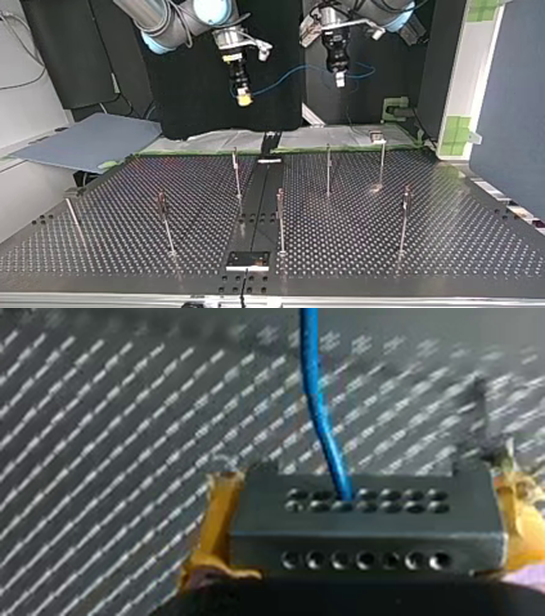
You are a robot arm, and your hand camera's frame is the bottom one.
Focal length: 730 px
How far is the spot at (94,485) from where the picture was taken? (Unit: inches) Format: JSON
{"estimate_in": 20.8}

camera to the spot at (103,367) distance pls
(Unit: inches) Format: JSON
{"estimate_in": 19.5}

Can you measure the spot at (103,367) to the spot at (94,485)? (Unit: inches) Format: JSON
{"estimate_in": 3.4}

How much further from the camera does the spot at (40,396) appear to be than the spot at (414,387)? (Unit: inches) Format: JSON
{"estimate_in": 2.7}

Taking depth into account, what's the distance between the spot at (40,396) and the spot at (396,313)? (Unit: inches) Format: JSON
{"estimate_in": 9.7}

Find the depth of the spot at (396,313). (Unit: inches) Format: JSON
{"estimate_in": 17.1}

In this image, is the spot at (340,373) over 36 inches away from the camera? Format: JSON
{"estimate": false}

